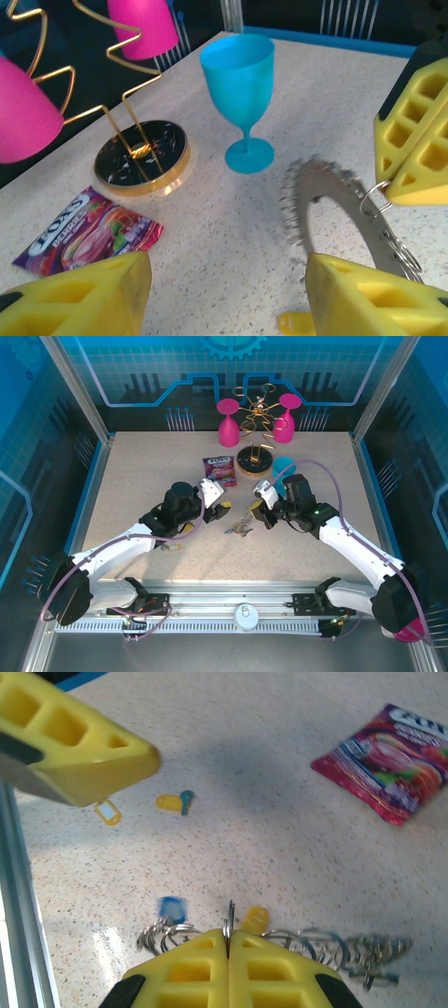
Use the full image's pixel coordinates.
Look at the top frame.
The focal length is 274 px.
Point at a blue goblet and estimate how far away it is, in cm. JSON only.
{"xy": [241, 98], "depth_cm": 29.8}
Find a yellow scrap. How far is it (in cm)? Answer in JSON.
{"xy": [294, 324], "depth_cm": 25.9}
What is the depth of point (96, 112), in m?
0.56
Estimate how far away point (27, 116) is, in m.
0.26
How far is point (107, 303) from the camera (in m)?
0.06
